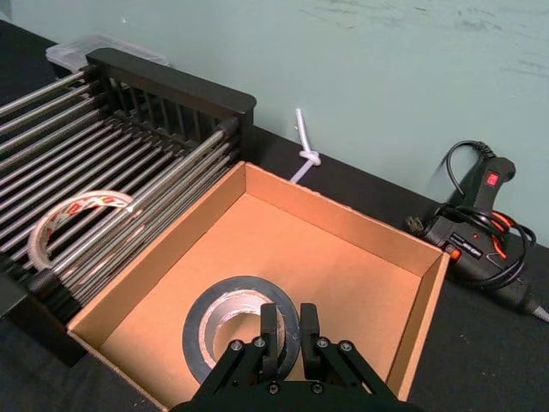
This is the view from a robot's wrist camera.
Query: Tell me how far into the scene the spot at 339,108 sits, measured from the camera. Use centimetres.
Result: 36.7 centimeters
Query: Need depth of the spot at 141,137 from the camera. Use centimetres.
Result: 39.5 centimeters
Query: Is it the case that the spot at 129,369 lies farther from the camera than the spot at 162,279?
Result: no
